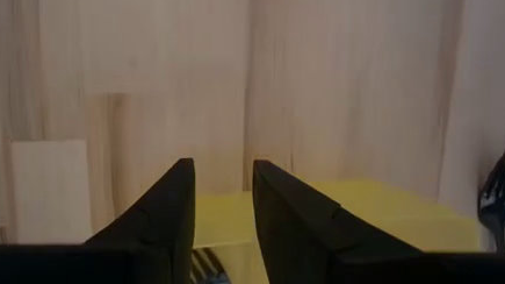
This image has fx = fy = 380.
How far off is the fork at x=496, y=192 from whoever took this picture? Answer in a sentence.

The distance from the camera to the fork at x=496, y=192 is 25.7 cm.

The gripper must shift which way to line up with the fork at x=496, y=192, left or right? Answer in a sentence.

From the hand's current position, the fork at x=496, y=192 is to the right.

